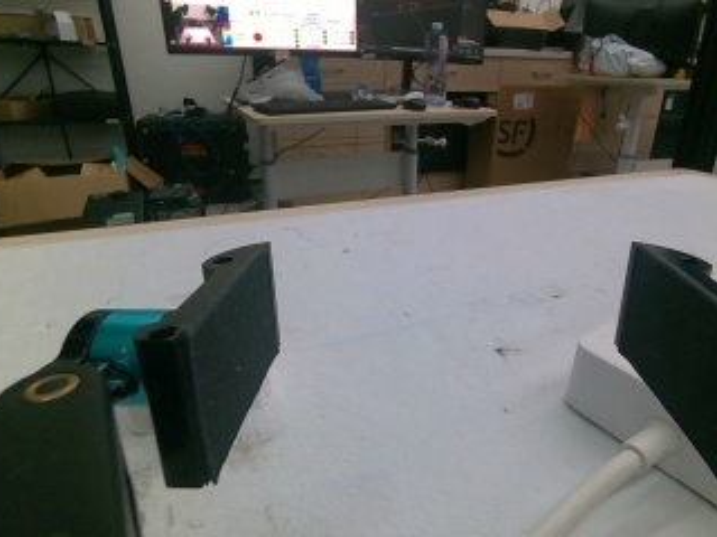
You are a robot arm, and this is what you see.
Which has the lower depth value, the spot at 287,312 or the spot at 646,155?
That's the spot at 287,312.
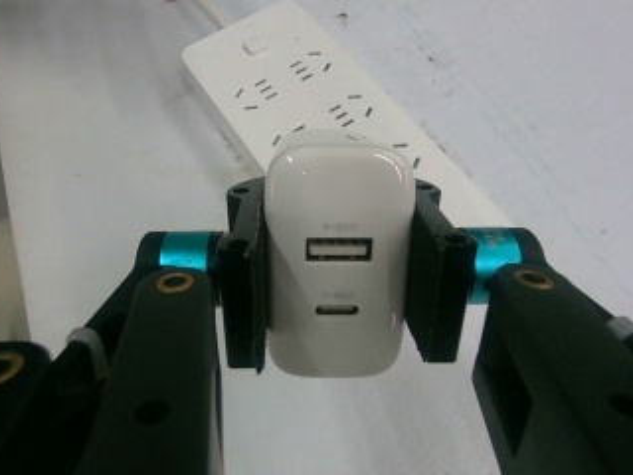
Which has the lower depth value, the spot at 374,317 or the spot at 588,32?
That's the spot at 374,317.
